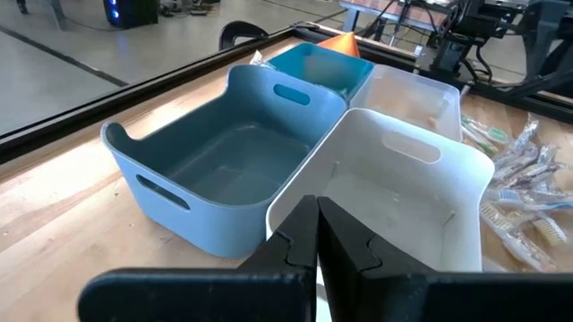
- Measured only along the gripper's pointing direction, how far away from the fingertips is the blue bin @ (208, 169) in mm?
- About 189 mm.
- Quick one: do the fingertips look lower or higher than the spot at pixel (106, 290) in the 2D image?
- Higher.
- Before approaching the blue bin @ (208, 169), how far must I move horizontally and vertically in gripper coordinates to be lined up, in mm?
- Left by 95 mm / down by 55 mm.
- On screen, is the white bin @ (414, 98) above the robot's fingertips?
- Yes.
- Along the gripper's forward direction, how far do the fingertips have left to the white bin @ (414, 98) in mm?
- About 383 mm.
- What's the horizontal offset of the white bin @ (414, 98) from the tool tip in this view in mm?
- Right by 195 mm.
